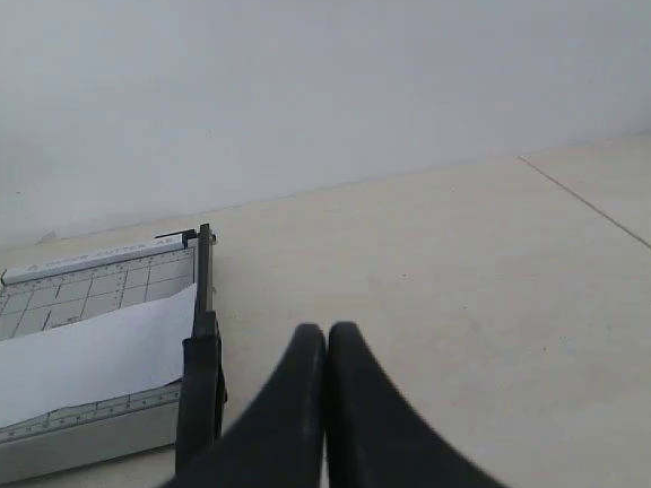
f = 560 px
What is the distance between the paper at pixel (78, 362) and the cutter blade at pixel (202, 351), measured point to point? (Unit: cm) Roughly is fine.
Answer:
approx 13 cm
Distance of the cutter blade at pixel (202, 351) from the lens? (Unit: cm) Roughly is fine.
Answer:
That's 34 cm.
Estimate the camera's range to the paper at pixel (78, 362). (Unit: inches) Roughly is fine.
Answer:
Estimated at 16 in.
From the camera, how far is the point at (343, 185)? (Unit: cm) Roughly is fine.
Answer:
Somewhere near 70 cm.
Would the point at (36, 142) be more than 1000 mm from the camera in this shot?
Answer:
no
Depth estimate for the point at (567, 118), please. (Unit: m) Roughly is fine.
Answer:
I'd estimate 0.71 m.
